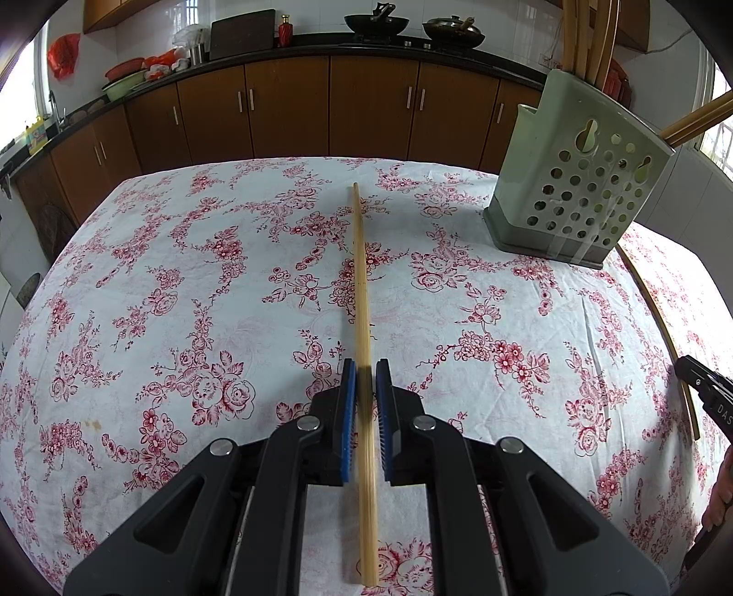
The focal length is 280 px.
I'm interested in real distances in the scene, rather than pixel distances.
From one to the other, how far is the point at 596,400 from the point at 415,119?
1.30m

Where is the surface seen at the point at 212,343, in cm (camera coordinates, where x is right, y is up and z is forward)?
(-8.1, -2.4, 13.3)

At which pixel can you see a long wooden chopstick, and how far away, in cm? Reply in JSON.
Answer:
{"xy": [362, 284], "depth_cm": 16.1}

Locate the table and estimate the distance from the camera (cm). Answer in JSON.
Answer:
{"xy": [183, 275], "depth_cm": 16.2}

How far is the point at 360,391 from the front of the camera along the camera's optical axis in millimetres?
120

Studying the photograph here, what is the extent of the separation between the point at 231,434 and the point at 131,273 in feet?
0.49

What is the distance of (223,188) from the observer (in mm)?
229

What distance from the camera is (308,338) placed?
0.461 feet

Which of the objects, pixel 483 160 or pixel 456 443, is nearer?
pixel 456 443

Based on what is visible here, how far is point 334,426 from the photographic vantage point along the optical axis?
0.07 m

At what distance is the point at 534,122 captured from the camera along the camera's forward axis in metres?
0.13

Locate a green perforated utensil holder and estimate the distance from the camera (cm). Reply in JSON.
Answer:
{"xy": [577, 170], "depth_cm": 13.5}

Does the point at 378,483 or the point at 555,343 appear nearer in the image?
the point at 378,483

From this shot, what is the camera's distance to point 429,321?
152 millimetres

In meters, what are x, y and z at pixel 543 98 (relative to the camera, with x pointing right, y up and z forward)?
(0.109, 0.122, 0.114)

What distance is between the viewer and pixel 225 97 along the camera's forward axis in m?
0.93

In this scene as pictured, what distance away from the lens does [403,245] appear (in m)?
0.19

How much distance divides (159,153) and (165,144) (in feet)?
0.26

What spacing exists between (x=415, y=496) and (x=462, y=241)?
0.17 m
